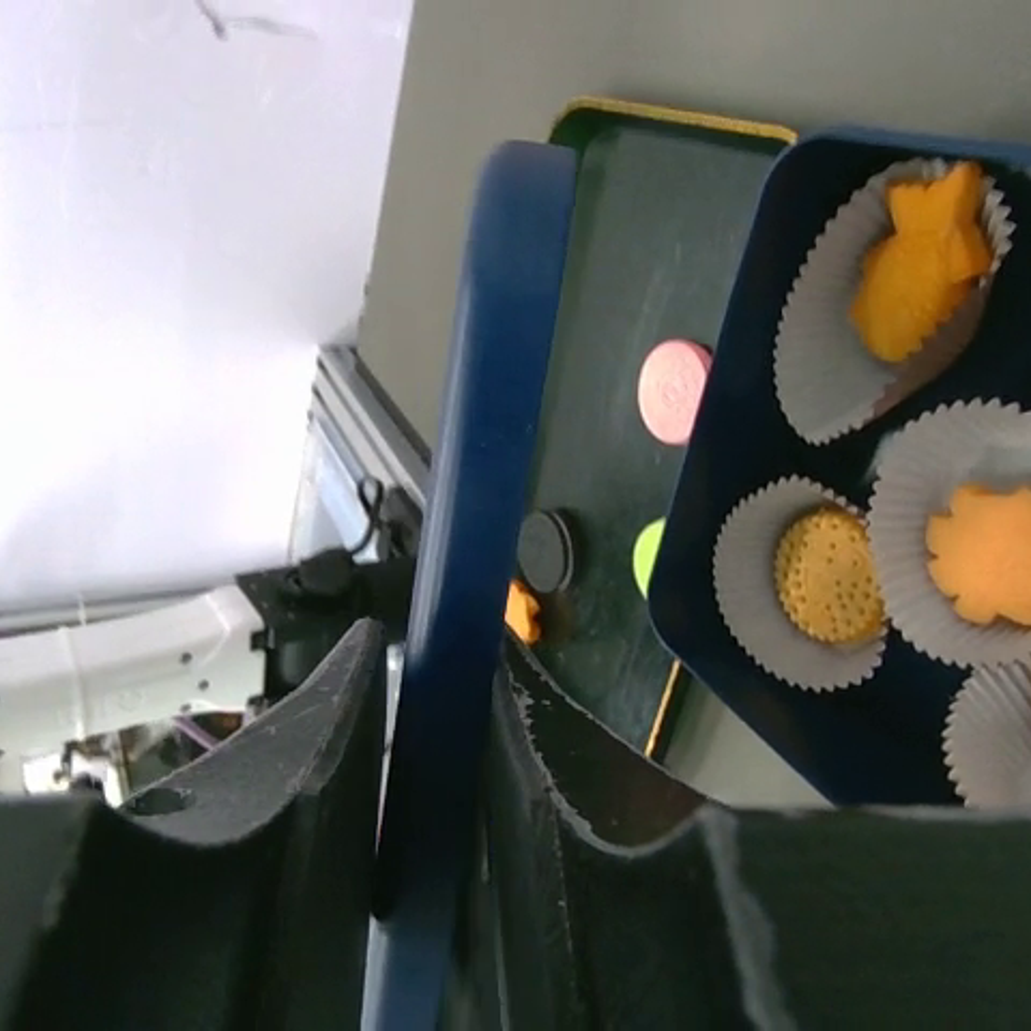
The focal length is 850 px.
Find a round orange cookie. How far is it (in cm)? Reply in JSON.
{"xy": [1002, 557], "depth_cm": 24.6}
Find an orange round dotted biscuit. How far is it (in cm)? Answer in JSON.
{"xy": [825, 568], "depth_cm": 30.6}
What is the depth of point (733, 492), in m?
0.322
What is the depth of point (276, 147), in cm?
68.3
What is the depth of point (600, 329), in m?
0.425
